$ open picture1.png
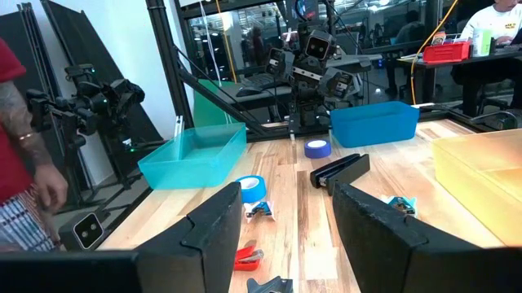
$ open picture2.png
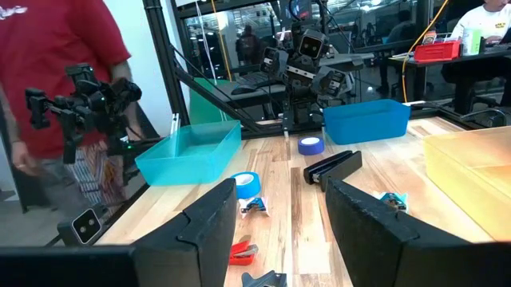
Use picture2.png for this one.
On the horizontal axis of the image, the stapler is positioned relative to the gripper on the right.
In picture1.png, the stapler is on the right.
